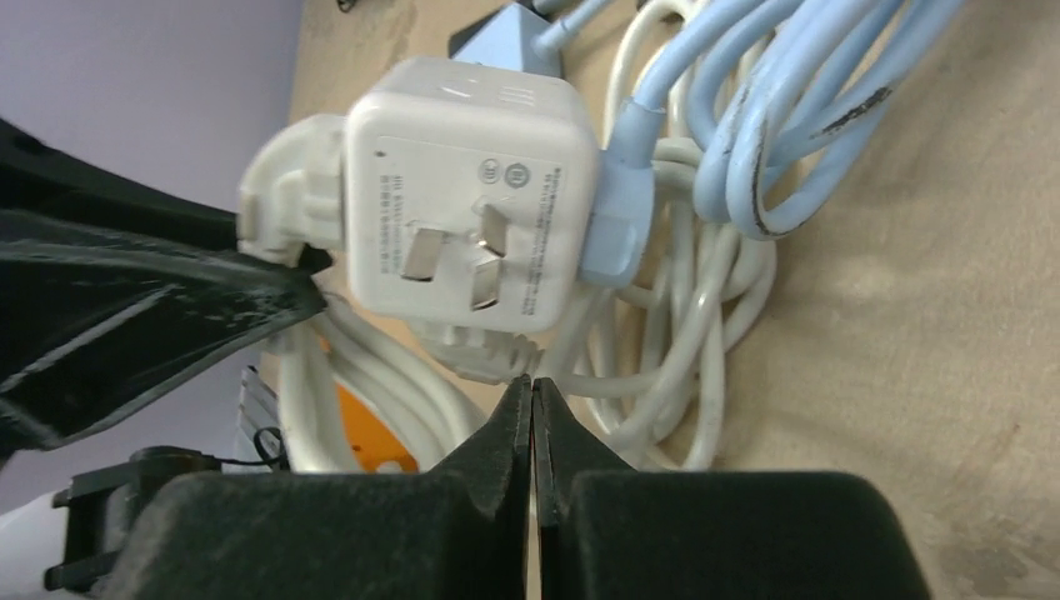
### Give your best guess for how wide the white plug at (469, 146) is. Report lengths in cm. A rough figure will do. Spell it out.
six centimetres

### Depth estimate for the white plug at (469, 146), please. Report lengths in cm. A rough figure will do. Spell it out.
twelve centimetres

